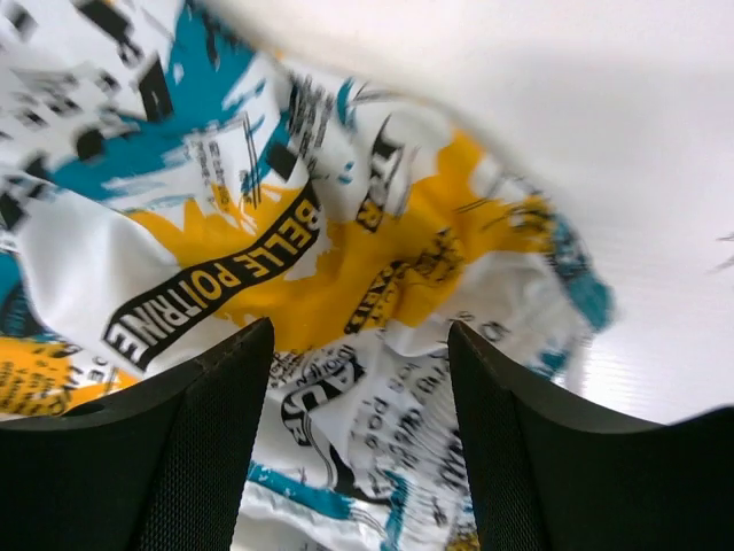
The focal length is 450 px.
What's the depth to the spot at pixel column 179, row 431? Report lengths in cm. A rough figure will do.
Approximately 8 cm

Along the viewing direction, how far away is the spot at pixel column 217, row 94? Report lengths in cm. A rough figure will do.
Approximately 14 cm

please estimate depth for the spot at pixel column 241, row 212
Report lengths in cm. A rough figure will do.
Approximately 15 cm

